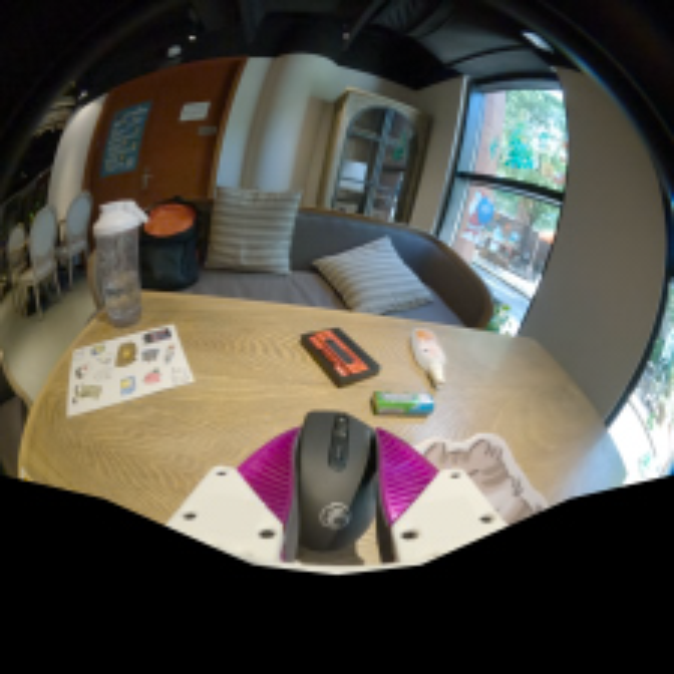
[request] Tell which is farther away: the pale crumpled cloth at pixel x=482, y=470 or the spot at x=329, y=546.
[A] the spot at x=329, y=546
[B] the pale crumpled cloth at pixel x=482, y=470
[reply] [B] the pale crumpled cloth at pixel x=482, y=470
[request] From where this photo was taken, how far away is the grey sofa at pixel x=320, y=236?
[A] 684 mm
[B] 2500 mm
[C] 1307 mm
[reply] [C] 1307 mm
[request] Camera distance of the wooden tabletop at pixel x=212, y=422?
[A] 273 mm
[B] 142 mm
[reply] [A] 273 mm
[request] Estimate the distance that separates the grey sofa at pixel x=320, y=236 and the wooden tabletop at pixel x=212, y=422.
[A] 1208 mm
[B] 753 mm
[reply] [A] 1208 mm
[request] Of the small green packet at pixel x=404, y=398 and the spot at x=416, y=344, which lies nearer to the camera?
[A] the small green packet at pixel x=404, y=398
[B] the spot at x=416, y=344
[reply] [A] the small green packet at pixel x=404, y=398
[request] Pick the nearer of the spot at x=142, y=392 and the spot at x=522, y=173.
[A] the spot at x=142, y=392
[B] the spot at x=522, y=173
[reply] [A] the spot at x=142, y=392
[request] Give an estimate of the distance between the spot at x=338, y=148 and the small green packet at pixel x=404, y=398.
[A] 4278 mm
[B] 1554 mm
[C] 3052 mm
[D] 2178 mm
[reply] [D] 2178 mm
[request] Depth estimate for the spot at x=344, y=482, please.
[A] 173 mm
[B] 114 mm
[C] 50 mm
[D] 75 mm
[reply] [B] 114 mm
